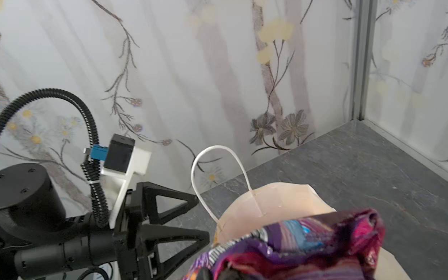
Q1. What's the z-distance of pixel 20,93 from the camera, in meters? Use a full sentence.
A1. The photo places pixel 20,93 at a depth of 0.466m.

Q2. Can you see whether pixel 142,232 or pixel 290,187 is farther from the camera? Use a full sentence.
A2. In terms of distance to the camera, between pixel 142,232 and pixel 290,187 the larger belongs to pixel 290,187.

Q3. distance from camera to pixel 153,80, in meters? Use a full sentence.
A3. Judging by eye, pixel 153,80 is 0.543m from the camera.

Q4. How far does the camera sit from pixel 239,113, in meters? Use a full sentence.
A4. The distance between the lens and pixel 239,113 is 0.667m.

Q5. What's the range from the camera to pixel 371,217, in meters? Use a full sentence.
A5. In camera coordinates, pixel 371,217 has a depth of 0.111m.

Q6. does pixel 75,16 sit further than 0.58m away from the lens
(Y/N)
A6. N.

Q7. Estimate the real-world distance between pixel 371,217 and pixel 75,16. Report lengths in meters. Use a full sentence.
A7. Between pixel 371,217 and pixel 75,16, the distance is 0.526m.

